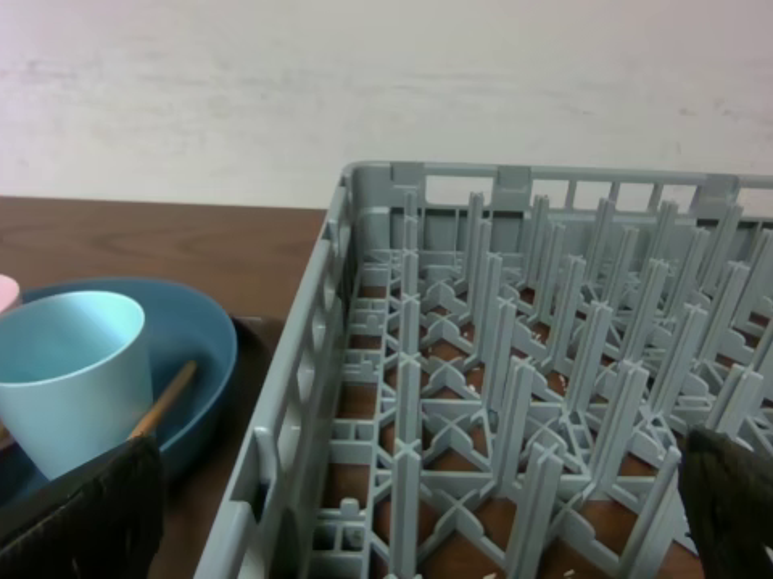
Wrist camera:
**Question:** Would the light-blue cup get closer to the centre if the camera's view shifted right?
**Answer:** No

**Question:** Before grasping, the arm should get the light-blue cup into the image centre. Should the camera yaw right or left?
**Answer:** Left

